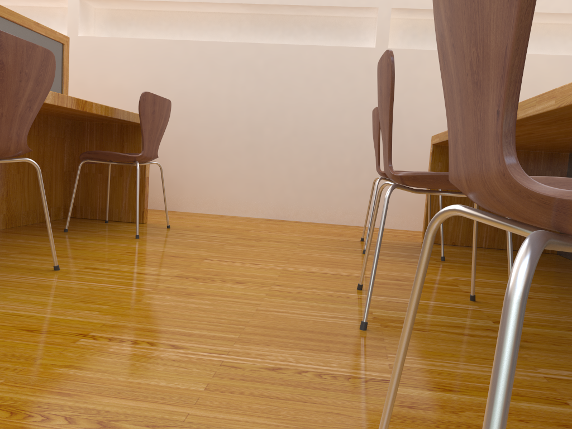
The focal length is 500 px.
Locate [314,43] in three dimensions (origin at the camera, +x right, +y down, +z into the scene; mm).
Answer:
(204, -1236, 3576)

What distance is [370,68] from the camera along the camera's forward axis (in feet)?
10.9

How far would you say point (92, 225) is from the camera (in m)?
2.64

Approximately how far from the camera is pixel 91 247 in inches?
79.9

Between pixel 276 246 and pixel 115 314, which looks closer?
pixel 115 314

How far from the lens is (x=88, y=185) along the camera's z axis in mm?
2847

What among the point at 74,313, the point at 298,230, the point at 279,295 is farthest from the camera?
the point at 298,230

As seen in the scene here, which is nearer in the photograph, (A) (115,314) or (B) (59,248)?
(A) (115,314)

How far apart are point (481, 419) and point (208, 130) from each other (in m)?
2.98

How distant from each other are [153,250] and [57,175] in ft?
3.40

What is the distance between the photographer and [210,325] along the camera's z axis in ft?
3.88

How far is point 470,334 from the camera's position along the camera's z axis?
1.25 meters

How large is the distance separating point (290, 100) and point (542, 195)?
10.6ft

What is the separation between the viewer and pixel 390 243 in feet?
8.88

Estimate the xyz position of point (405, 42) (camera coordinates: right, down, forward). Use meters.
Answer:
(0.85, -1.21, 3.50)

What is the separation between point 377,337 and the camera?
1179mm

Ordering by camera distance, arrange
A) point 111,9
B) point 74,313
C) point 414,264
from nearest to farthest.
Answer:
1. point 74,313
2. point 414,264
3. point 111,9

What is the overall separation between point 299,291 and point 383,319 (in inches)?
12.8

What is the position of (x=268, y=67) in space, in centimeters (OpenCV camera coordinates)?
(-12, -101, 341)

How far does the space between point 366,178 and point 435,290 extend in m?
1.78

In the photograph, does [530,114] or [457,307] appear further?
[457,307]

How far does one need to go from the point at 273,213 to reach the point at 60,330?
2470mm

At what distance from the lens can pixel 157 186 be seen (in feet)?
11.8
